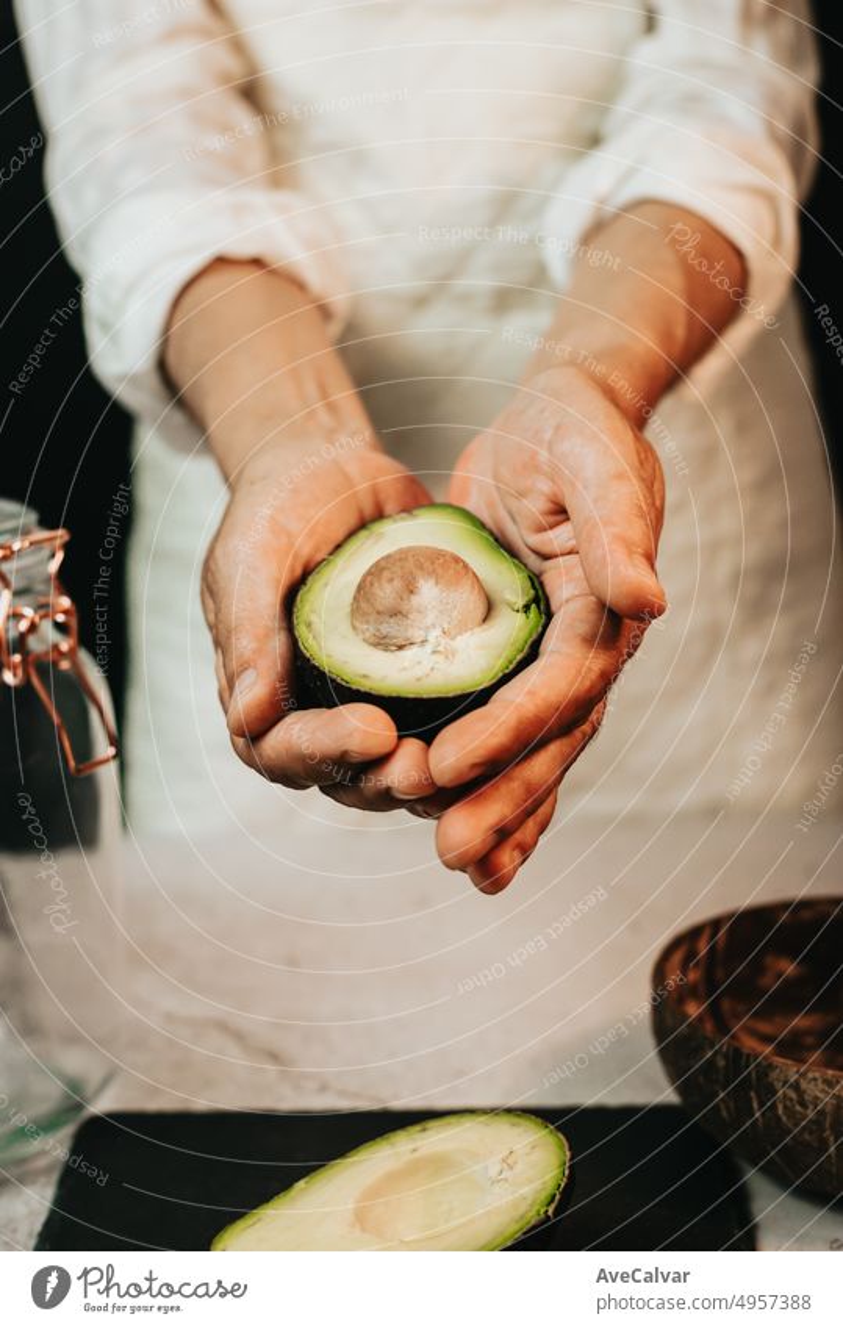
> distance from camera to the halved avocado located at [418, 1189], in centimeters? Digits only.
51.9
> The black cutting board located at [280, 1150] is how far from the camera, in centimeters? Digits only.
56.6
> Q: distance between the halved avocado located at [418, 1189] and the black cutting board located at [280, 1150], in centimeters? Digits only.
6.1
